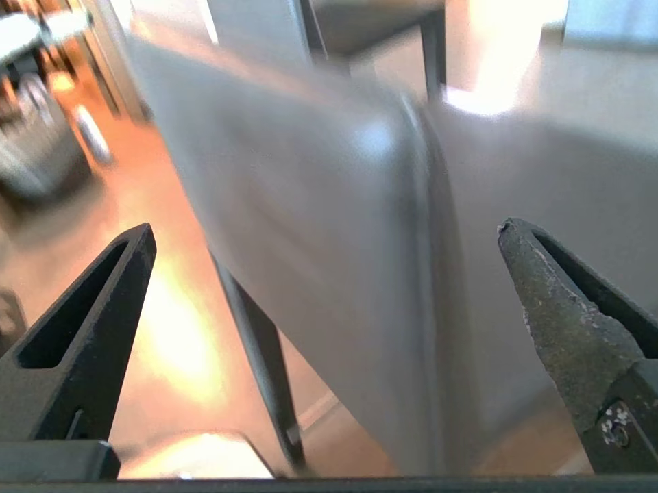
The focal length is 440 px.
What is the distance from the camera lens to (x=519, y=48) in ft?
7.050

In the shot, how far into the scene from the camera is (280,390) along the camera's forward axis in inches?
27.82

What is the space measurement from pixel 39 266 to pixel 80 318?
1629 millimetres

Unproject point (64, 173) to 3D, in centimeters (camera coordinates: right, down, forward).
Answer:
(-114.8, -31.8, 182.5)

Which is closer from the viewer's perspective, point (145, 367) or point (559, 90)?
point (145, 367)

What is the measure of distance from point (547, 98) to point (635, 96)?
0.912 ft

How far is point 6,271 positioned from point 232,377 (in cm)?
103.0

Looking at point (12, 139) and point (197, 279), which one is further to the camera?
point (12, 139)

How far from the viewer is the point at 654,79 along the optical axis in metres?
1.728

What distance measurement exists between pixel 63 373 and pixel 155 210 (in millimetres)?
1611

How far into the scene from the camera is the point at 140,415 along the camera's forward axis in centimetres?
94.8

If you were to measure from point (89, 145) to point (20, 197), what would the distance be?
1.236ft

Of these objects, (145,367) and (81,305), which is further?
(145,367)

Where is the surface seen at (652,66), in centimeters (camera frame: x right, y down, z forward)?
(126.5, -70.9, 180.6)

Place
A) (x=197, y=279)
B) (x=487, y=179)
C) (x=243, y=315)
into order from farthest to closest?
(x=197, y=279), (x=243, y=315), (x=487, y=179)

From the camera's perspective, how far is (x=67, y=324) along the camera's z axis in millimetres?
83

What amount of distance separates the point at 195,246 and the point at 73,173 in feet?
3.075

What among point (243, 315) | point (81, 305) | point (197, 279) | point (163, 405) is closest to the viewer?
point (81, 305)

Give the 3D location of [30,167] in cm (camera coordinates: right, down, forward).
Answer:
(-120.2, -32.0, 167.8)

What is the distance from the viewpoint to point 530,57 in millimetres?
2047

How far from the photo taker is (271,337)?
2.116ft

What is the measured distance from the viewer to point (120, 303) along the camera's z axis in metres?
0.093

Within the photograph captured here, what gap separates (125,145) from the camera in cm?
205.4
